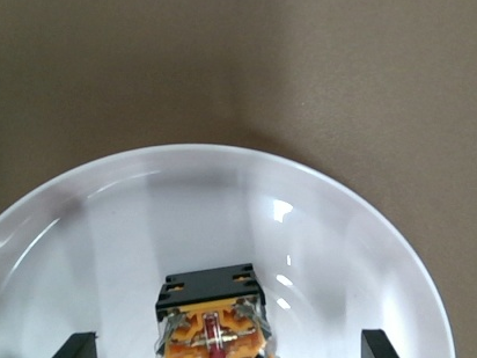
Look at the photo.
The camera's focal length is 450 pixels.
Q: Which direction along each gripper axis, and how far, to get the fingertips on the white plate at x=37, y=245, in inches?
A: 2.5 inches left, 1.5 inches up and 0.3 inches back
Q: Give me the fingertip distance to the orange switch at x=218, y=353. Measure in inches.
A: 1.0 inches
